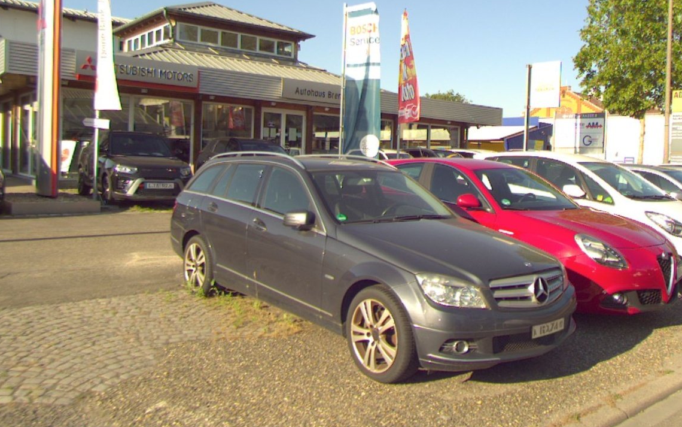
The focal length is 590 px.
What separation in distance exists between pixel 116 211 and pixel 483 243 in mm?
9828

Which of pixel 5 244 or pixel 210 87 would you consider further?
pixel 210 87

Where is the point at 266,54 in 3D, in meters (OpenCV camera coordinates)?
(-3.25, -6.67, 25.77)

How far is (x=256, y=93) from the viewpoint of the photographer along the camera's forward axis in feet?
60.4

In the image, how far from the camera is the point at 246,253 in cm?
541

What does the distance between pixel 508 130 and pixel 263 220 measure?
153ft

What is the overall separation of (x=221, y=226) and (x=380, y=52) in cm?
1089

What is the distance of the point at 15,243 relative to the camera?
8321 millimetres

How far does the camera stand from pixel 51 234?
30.3ft

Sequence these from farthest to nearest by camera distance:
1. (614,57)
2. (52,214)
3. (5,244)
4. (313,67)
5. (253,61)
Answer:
1. (614,57)
2. (313,67)
3. (253,61)
4. (52,214)
5. (5,244)

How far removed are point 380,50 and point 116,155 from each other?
7.00 m

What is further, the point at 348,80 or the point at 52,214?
the point at 348,80

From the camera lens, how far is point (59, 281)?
6398 mm

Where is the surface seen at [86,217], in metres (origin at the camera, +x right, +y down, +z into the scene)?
(-4.71, 0.06, 11.28)

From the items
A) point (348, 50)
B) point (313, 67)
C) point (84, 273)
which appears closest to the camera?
point (84, 273)

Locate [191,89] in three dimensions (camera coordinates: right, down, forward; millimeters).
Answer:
(-4297, -3430, 17106)

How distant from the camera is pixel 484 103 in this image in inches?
983

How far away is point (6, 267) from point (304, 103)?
581 inches

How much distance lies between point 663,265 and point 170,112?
3189 cm

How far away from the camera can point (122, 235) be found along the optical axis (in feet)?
30.8

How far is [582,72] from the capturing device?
36086mm

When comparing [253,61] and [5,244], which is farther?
[253,61]

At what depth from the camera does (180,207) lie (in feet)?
21.4
